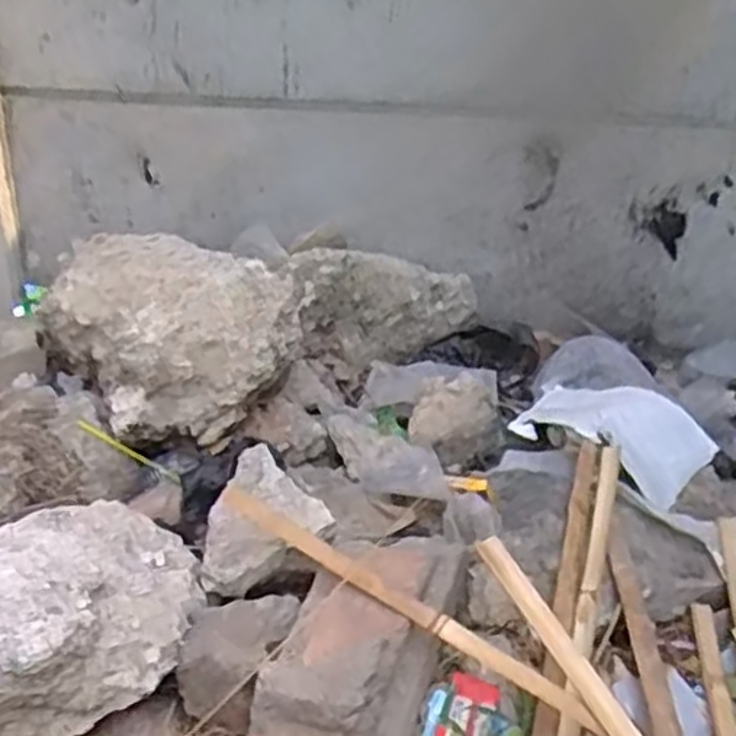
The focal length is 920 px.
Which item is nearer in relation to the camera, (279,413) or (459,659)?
(459,659)

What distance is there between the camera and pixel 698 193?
1.575m

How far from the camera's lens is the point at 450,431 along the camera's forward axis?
4.463 ft

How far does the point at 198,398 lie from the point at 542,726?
0.602m

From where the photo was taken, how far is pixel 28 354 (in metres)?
1.429

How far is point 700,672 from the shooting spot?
1091mm

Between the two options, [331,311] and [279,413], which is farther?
[331,311]

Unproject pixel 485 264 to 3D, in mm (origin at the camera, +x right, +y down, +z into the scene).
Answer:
(195, -166, 1640)

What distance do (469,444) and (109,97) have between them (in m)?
0.767

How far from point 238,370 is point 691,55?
813 millimetres

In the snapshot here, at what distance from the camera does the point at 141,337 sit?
4.014ft

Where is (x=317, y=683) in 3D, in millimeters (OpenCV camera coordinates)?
(-50, 313, 876)

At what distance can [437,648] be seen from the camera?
103.2 centimetres

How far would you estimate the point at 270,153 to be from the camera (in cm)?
156.5

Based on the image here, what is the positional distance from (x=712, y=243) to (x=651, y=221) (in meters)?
0.111

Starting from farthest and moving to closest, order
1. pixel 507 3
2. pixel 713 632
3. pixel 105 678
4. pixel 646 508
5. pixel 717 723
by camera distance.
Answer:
pixel 507 3, pixel 646 508, pixel 713 632, pixel 717 723, pixel 105 678

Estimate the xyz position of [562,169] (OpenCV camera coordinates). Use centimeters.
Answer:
(30.1, -30.3, 155.8)

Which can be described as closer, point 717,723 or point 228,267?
point 717,723

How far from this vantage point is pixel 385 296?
1559 millimetres

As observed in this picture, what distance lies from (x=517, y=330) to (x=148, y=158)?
66.7 cm

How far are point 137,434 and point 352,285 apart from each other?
492 mm

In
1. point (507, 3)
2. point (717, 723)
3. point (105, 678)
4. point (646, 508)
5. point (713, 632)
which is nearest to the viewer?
point (105, 678)

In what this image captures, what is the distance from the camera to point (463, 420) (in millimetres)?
1364
